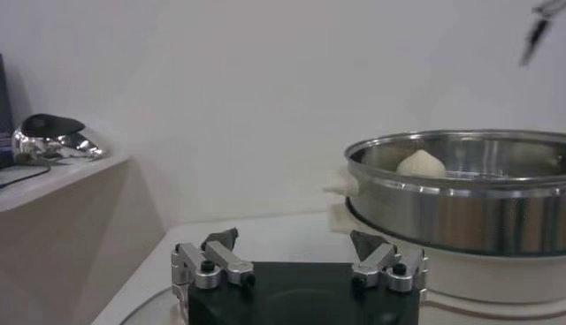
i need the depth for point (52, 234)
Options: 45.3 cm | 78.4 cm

78.4 cm

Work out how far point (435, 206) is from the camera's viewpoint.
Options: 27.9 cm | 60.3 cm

27.9 cm

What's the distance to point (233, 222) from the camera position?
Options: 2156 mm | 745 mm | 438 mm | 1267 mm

745 mm

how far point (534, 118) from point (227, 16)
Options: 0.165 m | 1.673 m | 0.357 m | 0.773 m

0.773 m

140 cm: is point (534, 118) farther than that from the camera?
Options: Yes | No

No

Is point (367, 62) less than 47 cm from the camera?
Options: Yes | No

No

